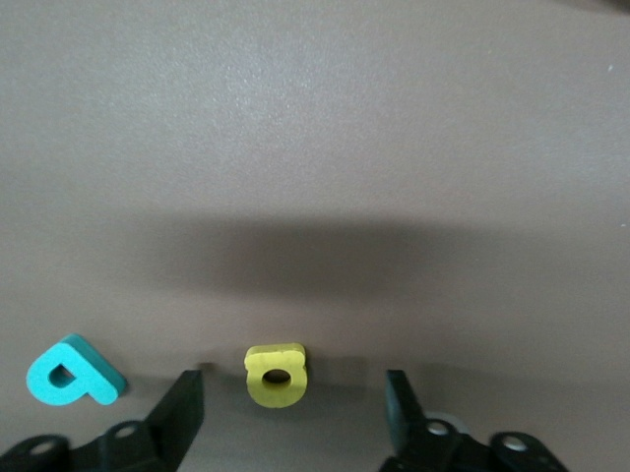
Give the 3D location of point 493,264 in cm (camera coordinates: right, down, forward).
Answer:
(7.3, 1.0, 15.9)

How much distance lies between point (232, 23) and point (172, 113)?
1.55 inches

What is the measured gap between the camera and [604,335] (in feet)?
0.551

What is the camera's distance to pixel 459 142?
0.149 m

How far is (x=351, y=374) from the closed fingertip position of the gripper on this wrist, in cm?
2.5

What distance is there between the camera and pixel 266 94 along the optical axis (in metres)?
0.142

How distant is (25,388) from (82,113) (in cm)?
11.5

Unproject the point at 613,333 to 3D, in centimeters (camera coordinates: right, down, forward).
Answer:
(13.1, 4.2, 16.8)

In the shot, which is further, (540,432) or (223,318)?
(540,432)

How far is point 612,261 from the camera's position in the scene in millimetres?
161

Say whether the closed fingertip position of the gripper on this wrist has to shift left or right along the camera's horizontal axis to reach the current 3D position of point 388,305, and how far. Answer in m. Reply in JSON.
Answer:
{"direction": "right", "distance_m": 0.040}

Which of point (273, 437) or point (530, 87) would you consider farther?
point (273, 437)

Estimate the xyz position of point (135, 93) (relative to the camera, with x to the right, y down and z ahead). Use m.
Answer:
(-0.067, -0.054, 0.139)

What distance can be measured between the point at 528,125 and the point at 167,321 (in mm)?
164

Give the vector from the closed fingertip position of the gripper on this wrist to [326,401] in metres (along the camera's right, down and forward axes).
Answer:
(0.014, 0.008, 0.002)

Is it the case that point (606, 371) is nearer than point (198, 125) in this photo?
No

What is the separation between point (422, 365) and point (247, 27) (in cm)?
15.3

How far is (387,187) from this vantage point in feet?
0.494

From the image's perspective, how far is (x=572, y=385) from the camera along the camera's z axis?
0.563 feet

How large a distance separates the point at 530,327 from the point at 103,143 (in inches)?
7.46

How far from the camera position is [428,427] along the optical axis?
110 millimetres

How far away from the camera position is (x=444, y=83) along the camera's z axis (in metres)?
0.145

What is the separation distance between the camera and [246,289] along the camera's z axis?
155mm

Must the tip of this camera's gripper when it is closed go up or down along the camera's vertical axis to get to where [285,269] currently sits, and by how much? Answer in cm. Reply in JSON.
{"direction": "up", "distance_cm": 5.0}

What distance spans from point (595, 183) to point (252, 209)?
139 mm
